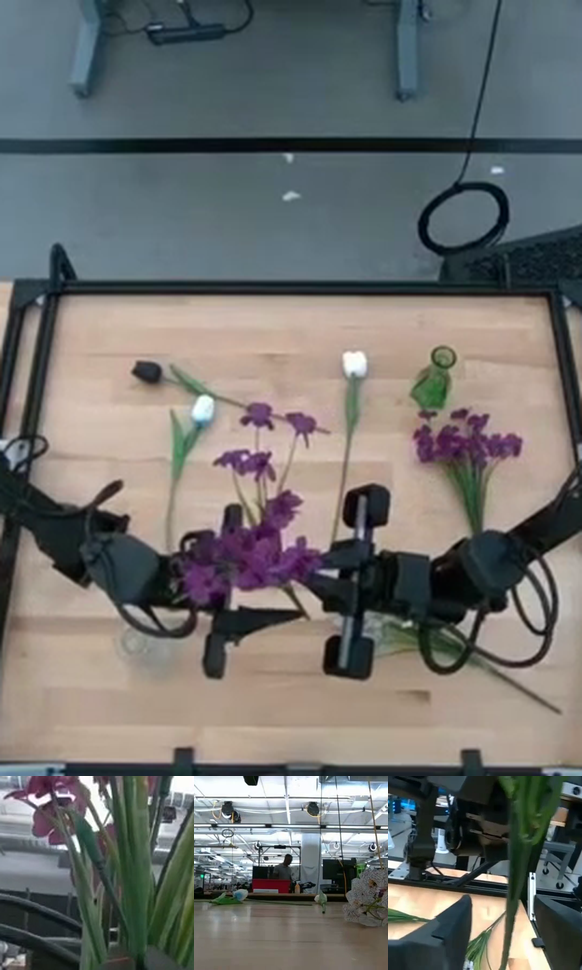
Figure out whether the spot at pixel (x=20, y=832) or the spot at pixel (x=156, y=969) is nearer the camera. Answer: the spot at pixel (x=156, y=969)
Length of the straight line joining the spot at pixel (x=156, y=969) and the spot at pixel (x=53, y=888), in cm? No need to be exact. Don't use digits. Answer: four hundred seventy-nine centimetres
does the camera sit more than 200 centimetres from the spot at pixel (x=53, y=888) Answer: yes
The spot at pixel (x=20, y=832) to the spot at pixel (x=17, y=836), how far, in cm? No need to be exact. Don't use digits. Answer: six centimetres
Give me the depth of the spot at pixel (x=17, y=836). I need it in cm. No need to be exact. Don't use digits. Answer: four hundred ninety-four centimetres
